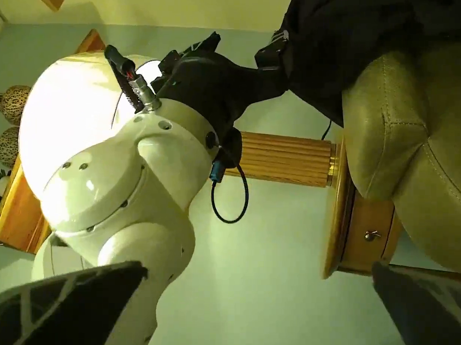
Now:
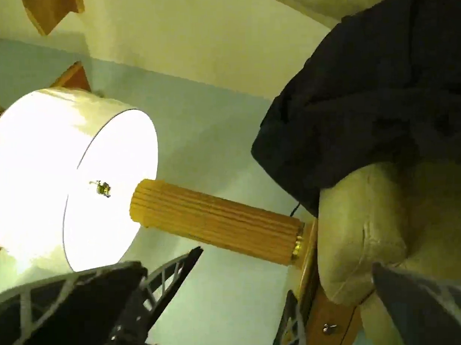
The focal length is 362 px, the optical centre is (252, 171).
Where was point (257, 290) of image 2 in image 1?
[300, 216]
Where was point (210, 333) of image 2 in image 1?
[261, 264]
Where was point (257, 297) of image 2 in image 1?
[301, 226]
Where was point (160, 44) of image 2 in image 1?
out of view
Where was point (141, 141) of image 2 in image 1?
hidden
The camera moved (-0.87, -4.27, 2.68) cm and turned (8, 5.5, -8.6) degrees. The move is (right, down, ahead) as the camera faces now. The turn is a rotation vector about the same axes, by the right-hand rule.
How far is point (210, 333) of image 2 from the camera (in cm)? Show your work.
In image 1: (261, 264)
Lens distortion: too large to triangulate
Depth ≈ 108.7 cm
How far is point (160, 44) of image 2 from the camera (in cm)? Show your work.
In image 1: out of view, so can't triangulate
Depth ≈ 157.4 cm
